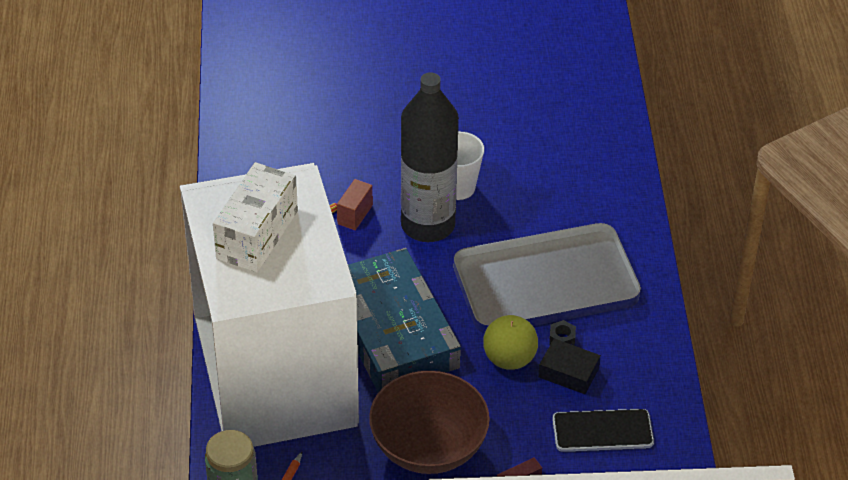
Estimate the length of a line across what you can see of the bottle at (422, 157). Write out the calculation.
True size ≈ 8.6 cm
Edges: (401, 157), (457, 157)
Apparent size = 457 - 401 = 56 px
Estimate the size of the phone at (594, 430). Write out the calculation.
True size ≈ 14.3 cm
Edges: (554, 432), (651, 428)
Apparent size = sqrt((651 - 554)^2 + (432 - 428)^2) = 97 px
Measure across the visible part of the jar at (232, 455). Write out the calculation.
True size ≈ 6.9 cm
Edges: (205, 455), (255, 455)
Apparent size = 255 - 205 = 50 px
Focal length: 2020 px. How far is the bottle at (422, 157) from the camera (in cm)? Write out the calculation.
Depth = focal length * true size / apparent size = 2020 * 8.6 / 56 = 310.2 cm
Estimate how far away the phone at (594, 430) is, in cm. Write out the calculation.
Depth = focal length * true size / apparent size = 2020 * 14.3 / 97 = 297.8 cm
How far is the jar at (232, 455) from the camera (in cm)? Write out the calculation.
Depth = focal length * true size / apparent size = 2020 * 6.9 / 50 = 278.8 cm
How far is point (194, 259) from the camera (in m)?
2.995
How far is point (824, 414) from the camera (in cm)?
385.0
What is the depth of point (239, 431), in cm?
281.8
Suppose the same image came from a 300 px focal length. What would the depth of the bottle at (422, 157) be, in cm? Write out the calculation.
Depth = focal length * true size / apparent size = 300 * 8.6 / 56 = 46.1 cm
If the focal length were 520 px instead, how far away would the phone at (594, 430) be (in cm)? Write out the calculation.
Depth = focal length * true size / apparent size = 520 * 14.3 / 97 = 76.7 cm
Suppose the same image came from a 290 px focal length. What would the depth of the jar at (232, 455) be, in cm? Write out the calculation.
Depth = focal length * true size / apparent size = 290 * 6.9 / 50 = 40.0 cm
